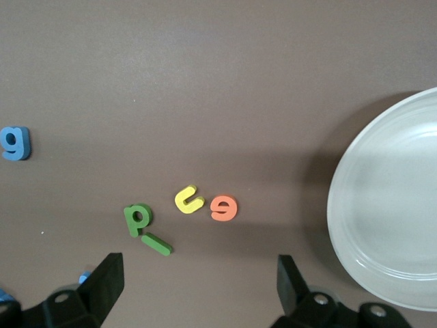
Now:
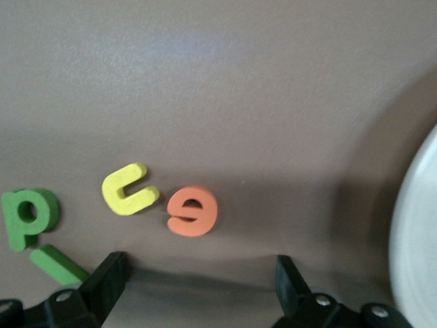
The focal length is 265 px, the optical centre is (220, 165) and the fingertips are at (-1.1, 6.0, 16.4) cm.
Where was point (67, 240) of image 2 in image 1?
[157, 229]
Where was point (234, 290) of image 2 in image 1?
[251, 247]
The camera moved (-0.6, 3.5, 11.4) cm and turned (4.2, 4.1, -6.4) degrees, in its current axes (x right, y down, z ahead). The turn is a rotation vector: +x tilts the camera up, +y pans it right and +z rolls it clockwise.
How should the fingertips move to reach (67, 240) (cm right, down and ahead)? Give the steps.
In image 1: (157, 229)
Lens distortion: small
Without the rotation = (157, 229) rotated by (-4.2, -4.1, 6.4) degrees = (127, 243)
Disparity in x = 127 - 67 = 60 px
Pixels from centre = 127 - 220 = -93 px
Depth = (focal length · move right - pixels from centre · move ahead) / disparity = (265 · (-0.6) - (-93) · 11.4) / 60 = (-159 - (-1060.2)) / 60 = 901.2 / 60 = 15.0 cm
Right of the camera = (x - centre x) · depth / focal length = (67 - 220) · 15.0 / 265 = -8.7 cm
Down from the camera = (y - centre y) · depth / focal length = (240 - 165) · 15.0 / 265 = 4.2 cm
From the fingertips = (right, down, depth) - fingertips = (-8.7, 4.2, 15.0) - (-1.1, 6.0, 16.4) = (-7.6, -1.8, -1.4) cm
Would the fingertips close on that exact spot? no
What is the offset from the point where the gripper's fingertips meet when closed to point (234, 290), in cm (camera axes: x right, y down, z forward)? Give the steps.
In image 1: (251, 247)
Lens distortion: small
Without the rotation = (251, 247) rotated by (-4.2, -4.1, 6.4) degrees = (222, 270)
Disparity in y = 270 - 290 = -20 px
Pixels from centre = 270 - 165 = 105 px
Depth = (focal length · move down - pixels from centre · move ahead) / disparity = (265 · 3.5 - 105 · 11.4) / (-20) = (927.5 - 1197) / (-20) = -269.5 / (-20) = 13.5 cm
Right of the camera = (x - centre x) · depth / focal length = (234 - 220) · 13.5 / 265 = 0.7 cm
Down from the camera = (y - centre y) · depth / focal length = (290 - 165) · 13.5 / 265 = 6.4 cm
From the fingertips = (right, down, depth) - fingertips = (0.7, 6.4, 13.5) - (-1.1, 6.0, 16.4) = (1.8, 0.4, -2.9) cm
Would the fingertips close on that exact spot? maybe
